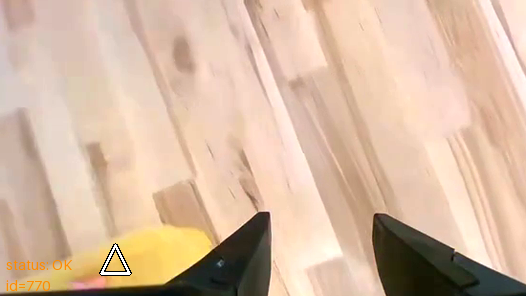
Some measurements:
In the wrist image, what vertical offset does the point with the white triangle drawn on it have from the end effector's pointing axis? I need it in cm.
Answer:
I'd say 10.5 centimeters down.
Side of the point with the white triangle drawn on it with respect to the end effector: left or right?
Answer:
For the point with the white triangle drawn on it, it's left.
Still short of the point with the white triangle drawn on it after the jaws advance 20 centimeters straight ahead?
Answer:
nope
